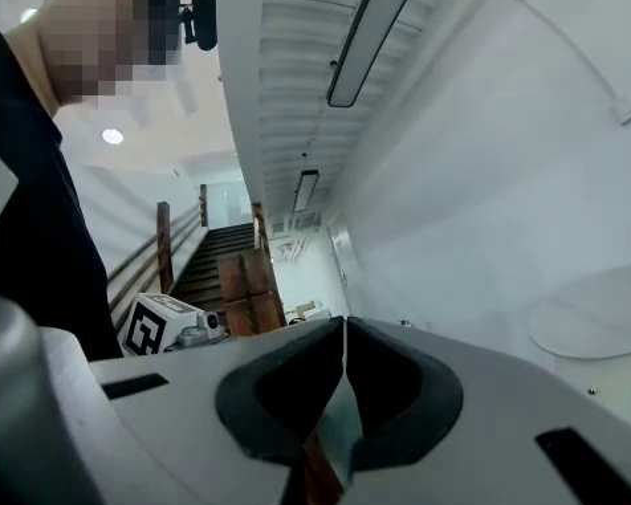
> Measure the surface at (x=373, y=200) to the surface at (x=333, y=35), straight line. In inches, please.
67.5
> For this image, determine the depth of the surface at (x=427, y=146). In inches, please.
46.6
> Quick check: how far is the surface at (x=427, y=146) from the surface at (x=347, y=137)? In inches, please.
48.4
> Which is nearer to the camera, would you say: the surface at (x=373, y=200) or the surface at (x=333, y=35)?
surface at (x=333, y=35)
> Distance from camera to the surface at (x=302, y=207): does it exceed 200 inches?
No
